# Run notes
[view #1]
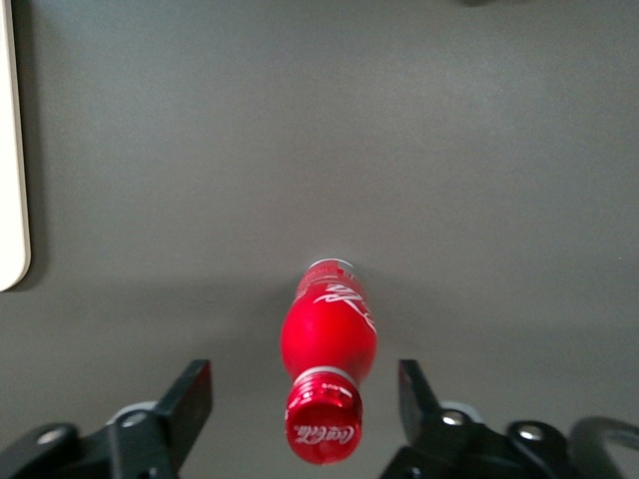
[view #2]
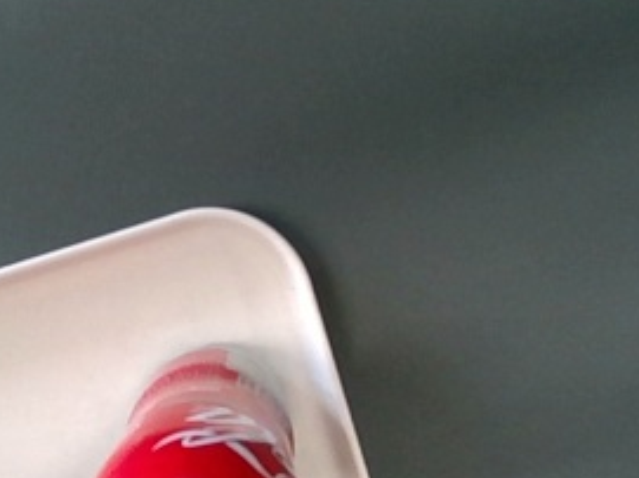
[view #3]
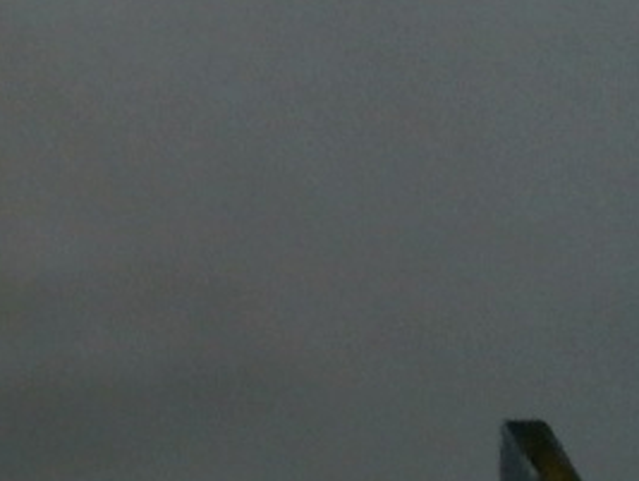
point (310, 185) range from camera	19.2 inches.
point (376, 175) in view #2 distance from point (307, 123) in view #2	1.1 inches.
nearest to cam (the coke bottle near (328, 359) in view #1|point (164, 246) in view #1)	The coke bottle near (328, 359) in view #1.
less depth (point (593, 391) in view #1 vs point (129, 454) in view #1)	Point (129, 454) in view #1.
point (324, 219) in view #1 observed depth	11.8 inches.
